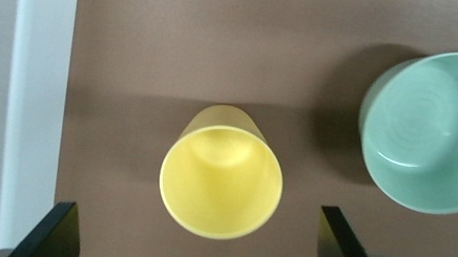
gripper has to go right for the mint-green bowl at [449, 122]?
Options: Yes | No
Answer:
Yes
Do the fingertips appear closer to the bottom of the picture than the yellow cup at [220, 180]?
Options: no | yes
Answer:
yes
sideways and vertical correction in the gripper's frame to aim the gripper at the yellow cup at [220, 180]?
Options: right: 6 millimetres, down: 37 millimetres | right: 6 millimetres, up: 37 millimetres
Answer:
right: 6 millimetres, down: 37 millimetres
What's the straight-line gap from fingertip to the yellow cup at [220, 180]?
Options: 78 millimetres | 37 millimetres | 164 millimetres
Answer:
164 millimetres
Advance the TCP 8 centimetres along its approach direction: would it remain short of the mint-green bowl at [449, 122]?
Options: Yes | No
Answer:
Yes
